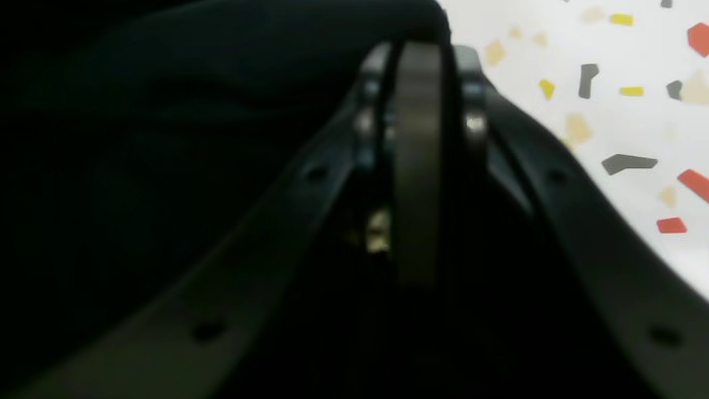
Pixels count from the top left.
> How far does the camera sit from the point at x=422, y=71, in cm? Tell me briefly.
The point at x=422, y=71 has a depth from the camera of 10.2 cm.
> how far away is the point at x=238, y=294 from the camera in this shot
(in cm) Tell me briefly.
Looking through the camera, the point at x=238, y=294 is about 6.7 cm away.
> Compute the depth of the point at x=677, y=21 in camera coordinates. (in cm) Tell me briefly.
From where the picture was taken, the point at x=677, y=21 is about 19.7 cm away.
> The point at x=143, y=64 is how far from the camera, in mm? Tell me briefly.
The point at x=143, y=64 has a depth from the camera of 188 mm.
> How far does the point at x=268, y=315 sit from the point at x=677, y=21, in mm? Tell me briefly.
The distance separating the point at x=677, y=21 and the point at x=268, y=315 is roughly 205 mm.
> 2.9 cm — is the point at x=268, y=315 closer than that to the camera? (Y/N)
N
